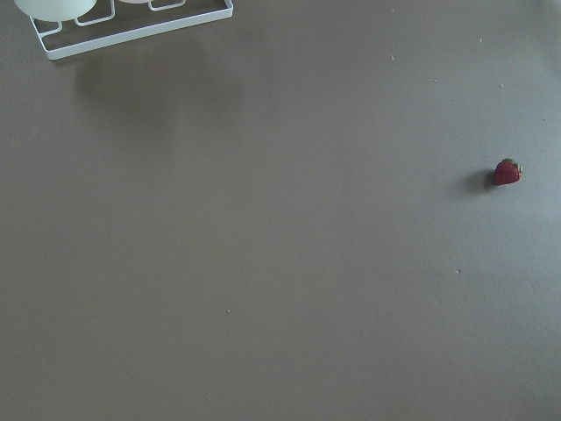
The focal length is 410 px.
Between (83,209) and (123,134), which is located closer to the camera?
(83,209)

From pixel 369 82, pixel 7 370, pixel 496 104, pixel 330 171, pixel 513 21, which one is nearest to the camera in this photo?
pixel 7 370

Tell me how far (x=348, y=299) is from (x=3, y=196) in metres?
0.372

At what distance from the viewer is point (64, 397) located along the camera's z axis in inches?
14.38

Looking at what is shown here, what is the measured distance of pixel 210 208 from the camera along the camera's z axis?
1.472 feet

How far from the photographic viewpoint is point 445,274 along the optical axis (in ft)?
1.598

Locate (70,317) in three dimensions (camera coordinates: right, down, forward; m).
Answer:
(-0.200, 0.099, 0.386)

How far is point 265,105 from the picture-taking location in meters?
0.504

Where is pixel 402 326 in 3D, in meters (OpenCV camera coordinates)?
(0.136, 0.127, 0.456)

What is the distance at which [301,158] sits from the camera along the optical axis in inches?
19.39

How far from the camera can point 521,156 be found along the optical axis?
570mm

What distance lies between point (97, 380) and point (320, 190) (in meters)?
0.302

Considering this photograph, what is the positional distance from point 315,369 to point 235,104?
1.035ft

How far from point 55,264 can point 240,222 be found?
187 millimetres

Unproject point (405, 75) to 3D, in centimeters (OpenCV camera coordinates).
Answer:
(17.3, -19.1, 56.8)

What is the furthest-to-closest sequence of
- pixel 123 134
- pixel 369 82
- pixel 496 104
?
pixel 496 104, pixel 369 82, pixel 123 134

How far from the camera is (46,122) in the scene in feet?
1.437

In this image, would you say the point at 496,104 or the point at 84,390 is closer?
the point at 84,390

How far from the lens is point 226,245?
0.440m

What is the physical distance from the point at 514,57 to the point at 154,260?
609mm

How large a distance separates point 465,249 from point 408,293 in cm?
10.0

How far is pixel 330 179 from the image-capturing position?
492mm
